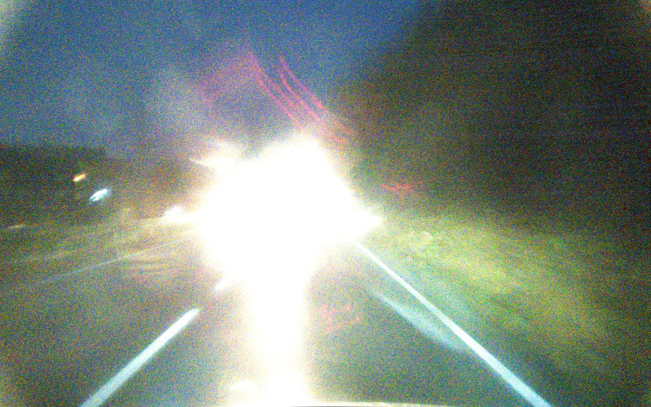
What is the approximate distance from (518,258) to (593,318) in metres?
4.51

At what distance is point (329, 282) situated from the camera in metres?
10.4

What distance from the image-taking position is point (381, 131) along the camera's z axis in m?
39.9

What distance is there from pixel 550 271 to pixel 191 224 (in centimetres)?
2396

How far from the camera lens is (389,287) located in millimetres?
9967

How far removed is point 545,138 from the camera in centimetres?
1495

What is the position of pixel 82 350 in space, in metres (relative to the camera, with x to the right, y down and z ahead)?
(-2.52, 1.46, 5.56)

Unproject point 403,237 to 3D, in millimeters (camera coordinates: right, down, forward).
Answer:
(2669, 1282, 19928)

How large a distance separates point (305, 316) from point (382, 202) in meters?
28.6

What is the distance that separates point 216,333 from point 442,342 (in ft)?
8.64

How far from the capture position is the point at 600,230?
985 centimetres

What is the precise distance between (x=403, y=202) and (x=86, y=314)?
73.8ft

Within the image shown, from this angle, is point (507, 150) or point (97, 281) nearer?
point (97, 281)

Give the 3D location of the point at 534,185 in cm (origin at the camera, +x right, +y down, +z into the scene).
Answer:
(491, -34, 1316)

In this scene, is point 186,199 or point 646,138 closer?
point 646,138

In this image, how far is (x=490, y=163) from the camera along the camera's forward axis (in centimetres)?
2044

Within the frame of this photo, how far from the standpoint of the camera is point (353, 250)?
17228mm

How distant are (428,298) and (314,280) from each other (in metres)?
2.64

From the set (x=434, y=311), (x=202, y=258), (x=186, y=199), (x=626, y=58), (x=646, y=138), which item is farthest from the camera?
(x=186, y=199)

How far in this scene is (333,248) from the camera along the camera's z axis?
60.9ft

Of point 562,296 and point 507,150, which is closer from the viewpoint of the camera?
point 562,296

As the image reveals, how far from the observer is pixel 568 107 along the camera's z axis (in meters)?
13.5

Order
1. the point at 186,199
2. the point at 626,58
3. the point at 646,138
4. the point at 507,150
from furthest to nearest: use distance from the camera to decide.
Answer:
1. the point at 186,199
2. the point at 507,150
3. the point at 626,58
4. the point at 646,138
